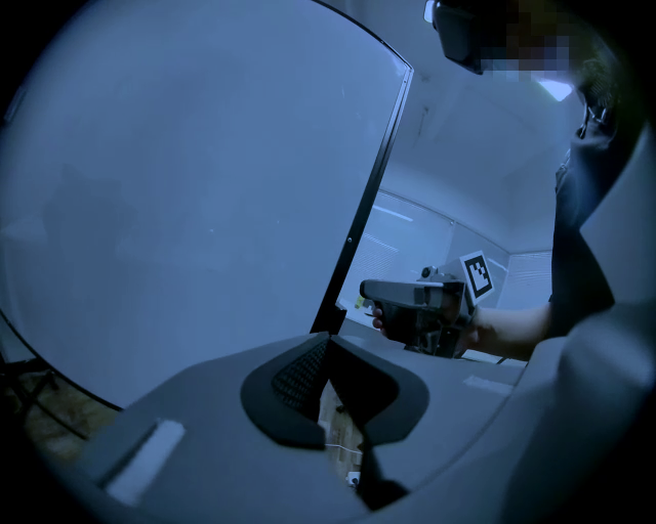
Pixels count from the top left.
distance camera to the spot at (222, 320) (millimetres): 150
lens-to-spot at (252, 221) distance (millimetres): 148
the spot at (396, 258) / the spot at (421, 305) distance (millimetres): 2032
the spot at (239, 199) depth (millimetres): 138
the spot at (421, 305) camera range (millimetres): 165
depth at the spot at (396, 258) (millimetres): 2020
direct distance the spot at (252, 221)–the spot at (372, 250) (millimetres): 2049
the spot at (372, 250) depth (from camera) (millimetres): 2075
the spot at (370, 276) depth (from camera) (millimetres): 2055
